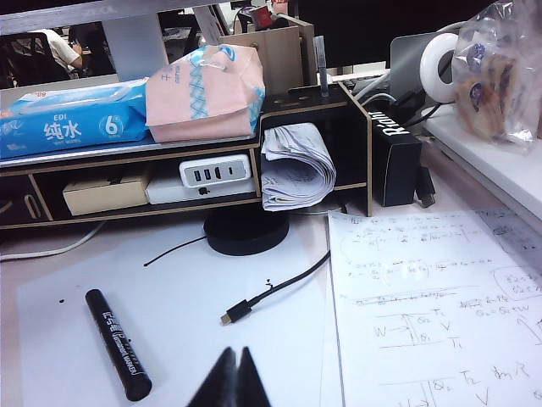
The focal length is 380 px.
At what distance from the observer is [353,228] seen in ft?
1.431

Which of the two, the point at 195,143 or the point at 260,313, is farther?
the point at 195,143

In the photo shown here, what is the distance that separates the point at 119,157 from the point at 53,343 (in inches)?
7.50

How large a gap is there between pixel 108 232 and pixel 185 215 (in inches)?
3.83

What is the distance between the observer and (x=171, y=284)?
15.22 inches

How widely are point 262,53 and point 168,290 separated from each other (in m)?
0.386

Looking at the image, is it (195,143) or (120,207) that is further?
(120,207)

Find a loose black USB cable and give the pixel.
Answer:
[238, 311]

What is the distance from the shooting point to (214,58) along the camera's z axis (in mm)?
437

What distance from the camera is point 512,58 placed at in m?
0.399

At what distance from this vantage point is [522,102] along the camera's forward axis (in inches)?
16.28

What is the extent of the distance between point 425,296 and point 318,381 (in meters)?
0.124

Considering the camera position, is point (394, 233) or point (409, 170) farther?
point (409, 170)

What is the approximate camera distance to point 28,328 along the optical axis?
0.354 meters

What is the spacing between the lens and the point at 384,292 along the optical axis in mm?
339

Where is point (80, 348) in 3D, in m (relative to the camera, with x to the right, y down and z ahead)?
(-0.164, 0.123, 0.325)

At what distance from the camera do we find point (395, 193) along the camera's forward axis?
1.514ft

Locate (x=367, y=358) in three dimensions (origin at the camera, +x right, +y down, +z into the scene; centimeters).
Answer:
(6.7, 11.4, 28.2)
